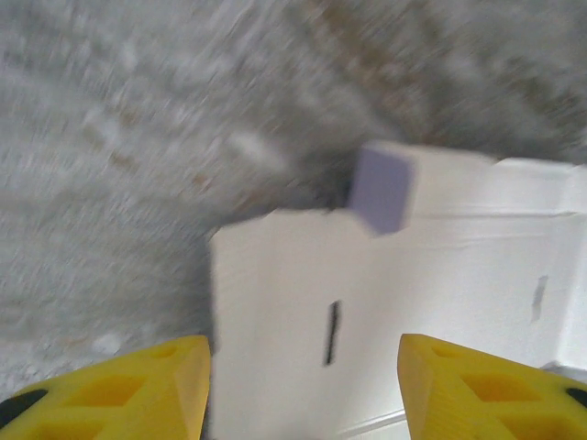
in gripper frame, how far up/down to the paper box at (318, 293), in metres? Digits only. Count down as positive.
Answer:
+0.055
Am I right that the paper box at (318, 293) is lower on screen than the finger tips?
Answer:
no
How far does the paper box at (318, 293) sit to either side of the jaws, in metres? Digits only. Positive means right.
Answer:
+0.009
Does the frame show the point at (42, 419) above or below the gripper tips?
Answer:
below
